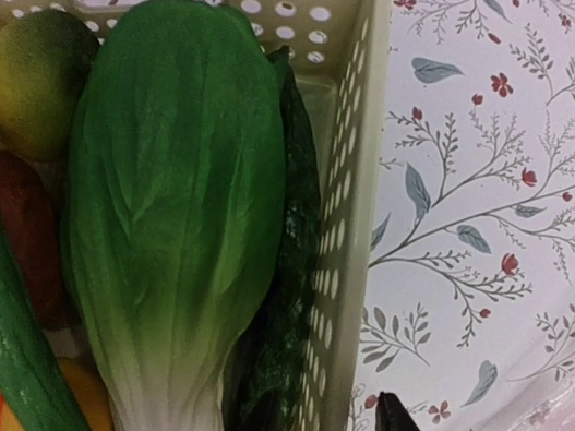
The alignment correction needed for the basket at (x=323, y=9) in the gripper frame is 0.3 cm to the left and 10.6 cm up.
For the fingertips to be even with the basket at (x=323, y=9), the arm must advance 9.4 cm.
